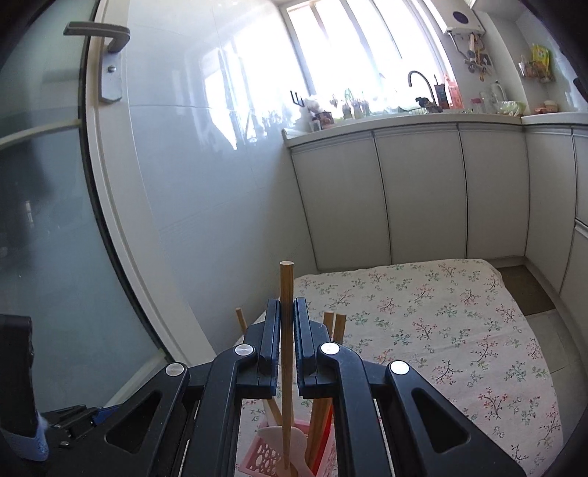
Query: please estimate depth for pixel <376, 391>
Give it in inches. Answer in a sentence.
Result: From the lens, pixel <376, 391> is about 2.4in away.
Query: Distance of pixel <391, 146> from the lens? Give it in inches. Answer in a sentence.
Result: The distance from the camera to pixel <391, 146> is 32.6in.
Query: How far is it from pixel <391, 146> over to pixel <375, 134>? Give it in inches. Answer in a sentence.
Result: A string stretched from pixel <391, 146> to pixel <375, 134> would measure 3.3in.
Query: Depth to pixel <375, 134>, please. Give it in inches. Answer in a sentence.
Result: Along the camera's viewing axis, pixel <375, 134> is 32.8in out.
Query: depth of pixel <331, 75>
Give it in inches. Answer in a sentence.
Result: The estimated depth of pixel <331, 75> from the camera is 51.4in.
